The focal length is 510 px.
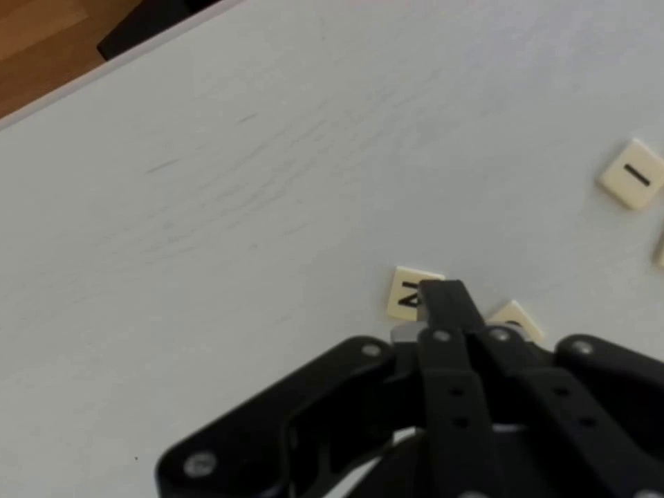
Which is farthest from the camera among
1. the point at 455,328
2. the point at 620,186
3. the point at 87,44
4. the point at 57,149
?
the point at 87,44

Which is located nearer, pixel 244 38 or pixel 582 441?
pixel 582 441

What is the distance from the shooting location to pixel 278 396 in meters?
0.104

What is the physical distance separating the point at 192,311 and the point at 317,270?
0.170ft

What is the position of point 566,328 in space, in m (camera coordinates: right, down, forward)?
(0.087, 0.030, 0.185)

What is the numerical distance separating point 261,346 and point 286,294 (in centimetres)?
2.4

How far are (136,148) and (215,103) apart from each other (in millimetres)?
35

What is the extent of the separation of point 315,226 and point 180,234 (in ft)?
0.170

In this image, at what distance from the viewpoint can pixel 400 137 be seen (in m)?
0.181

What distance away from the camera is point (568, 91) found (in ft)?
0.567

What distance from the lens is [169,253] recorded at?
0.197 metres

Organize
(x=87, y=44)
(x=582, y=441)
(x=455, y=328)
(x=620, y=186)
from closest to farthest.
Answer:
(x=582, y=441)
(x=455, y=328)
(x=620, y=186)
(x=87, y=44)

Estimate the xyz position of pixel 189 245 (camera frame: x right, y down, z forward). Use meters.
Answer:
(-0.054, -0.001, 0.196)

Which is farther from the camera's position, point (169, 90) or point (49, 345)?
point (49, 345)

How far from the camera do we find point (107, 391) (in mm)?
209

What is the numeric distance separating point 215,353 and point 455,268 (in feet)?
0.324

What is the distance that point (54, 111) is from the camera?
0.194m

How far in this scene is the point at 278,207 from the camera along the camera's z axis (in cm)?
19.0

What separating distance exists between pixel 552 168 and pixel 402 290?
0.069 metres

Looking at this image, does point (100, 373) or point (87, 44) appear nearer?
point (100, 373)

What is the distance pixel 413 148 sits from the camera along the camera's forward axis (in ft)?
0.595

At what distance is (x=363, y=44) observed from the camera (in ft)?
0.584

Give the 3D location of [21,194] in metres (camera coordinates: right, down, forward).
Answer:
(-0.119, -0.021, 0.200)
